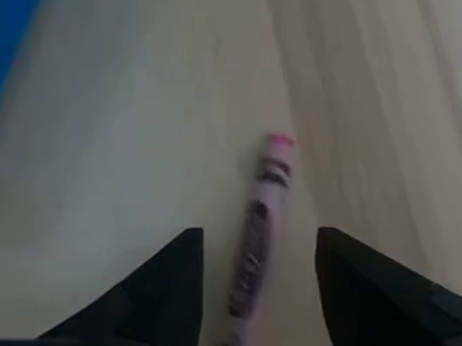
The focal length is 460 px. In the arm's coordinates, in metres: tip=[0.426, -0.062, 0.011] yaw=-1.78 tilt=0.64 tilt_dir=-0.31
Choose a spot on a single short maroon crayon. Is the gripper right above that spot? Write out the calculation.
Single short maroon crayon: at (252, 242)
Going straight down, the gripper lands at: (256, 250)
Gap right in the picture ≈ -0.001 m
Gap up in the picture ≈ 0.002 m
Picture right, in the arm's axes = (cos(yaw), sin(yaw)) = (cos(-1.78), sin(-1.78)) = (-0.208, -0.978)
Picture up, in the arm's axes = (-sin(yaw), cos(yaw)) = (0.978, -0.208)
Move = gap right × picture right + gap up × picture up = -0.001 × (-0.208, -0.978) + 0.002 × (0.978, -0.208) = (0.002, 0.001) m
Target = tip + move = (0.426, -0.062) + (0.002, 0.001) = (0.428, -0.061) m
Length of the move = √(0.002² + 0.001²) = 0.002 m
Lined up (within 0.02 m)? 0.002 < 0.02, so yes
